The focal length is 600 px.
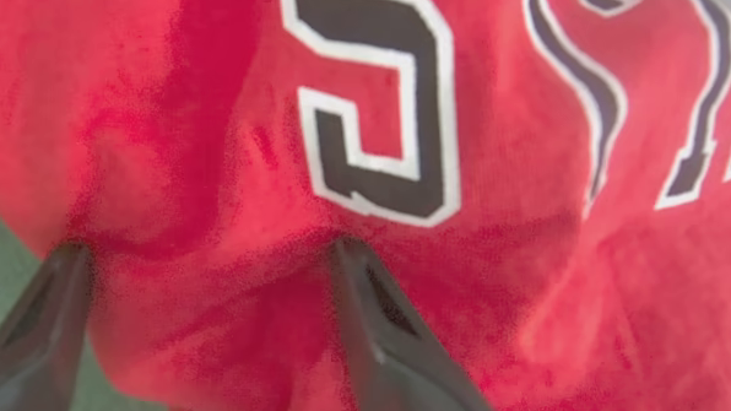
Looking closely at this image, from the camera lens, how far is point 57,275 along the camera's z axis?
0.082 metres

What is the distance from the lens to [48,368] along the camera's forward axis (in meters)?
0.072

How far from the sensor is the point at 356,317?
8.9 centimetres

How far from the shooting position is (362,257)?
0.098 meters
